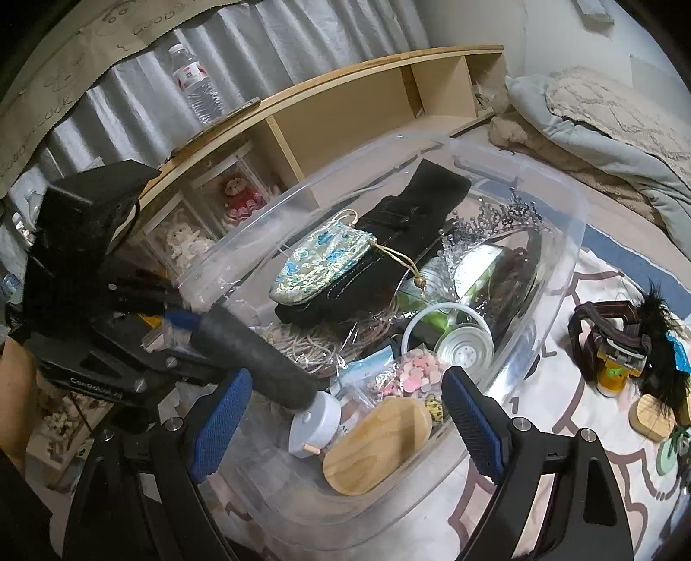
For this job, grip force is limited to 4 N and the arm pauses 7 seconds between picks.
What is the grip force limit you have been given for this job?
4 N
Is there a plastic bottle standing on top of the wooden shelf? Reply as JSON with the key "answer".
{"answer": "yes"}
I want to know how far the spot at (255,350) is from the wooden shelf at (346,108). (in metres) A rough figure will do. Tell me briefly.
Estimated: 0.84 meters.
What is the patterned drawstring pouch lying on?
The pouch is lying on a black fabric item inside the clear plastic bin.
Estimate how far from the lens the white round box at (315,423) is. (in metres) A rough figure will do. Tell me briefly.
0.19 meters.
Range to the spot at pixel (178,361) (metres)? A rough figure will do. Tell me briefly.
The camera is 0.13 meters from the spot at pixel (178,361).
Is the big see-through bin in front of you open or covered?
Open, with no lid on
